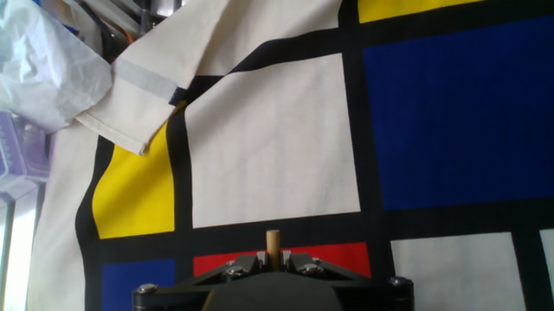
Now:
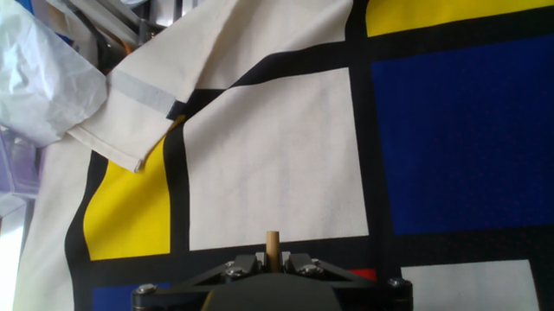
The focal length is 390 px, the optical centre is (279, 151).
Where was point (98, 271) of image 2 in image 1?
[107, 249]
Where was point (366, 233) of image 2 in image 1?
[358, 210]
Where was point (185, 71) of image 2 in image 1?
[186, 58]
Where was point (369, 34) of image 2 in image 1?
[361, 21]
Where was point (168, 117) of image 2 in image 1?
[170, 102]
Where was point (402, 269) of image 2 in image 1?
[392, 242]
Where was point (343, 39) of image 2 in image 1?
[336, 26]
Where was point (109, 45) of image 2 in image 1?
[113, 35]
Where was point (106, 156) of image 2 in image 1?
[112, 141]
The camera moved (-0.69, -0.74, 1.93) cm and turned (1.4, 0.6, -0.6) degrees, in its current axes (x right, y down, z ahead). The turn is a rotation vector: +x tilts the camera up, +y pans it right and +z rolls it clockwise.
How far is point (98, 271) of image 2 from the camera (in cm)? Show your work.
Same point in image 1: (107, 249)
Lens distortion: small
With the camera's turn undone = (107, 249) rotated by (-1.4, -0.6, 0.6) degrees = (100, 258)
Shift in y = 258 - 271 = -13 px
Pixels from centre = 258 - 151 = 107 px
Depth = (focal length · move down - pixels from centre · move ahead) / shift = (390 · (-0.74) - 107 · 1.93) / (-13) = (-288.6 - 206.51) / (-13) = -495.11 / (-13) = 38.1 cm
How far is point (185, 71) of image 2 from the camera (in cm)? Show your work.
Same point in image 1: (186, 58)
Lens distortion: small
With the camera's turn undone = (186, 58) rotated by (-1.4, -0.6, 0.6) degrees = (183, 67)
Shift in y = 67 - 71 = -4 px, too small to triangulate
Depth by eye ≈ 37.2 cm
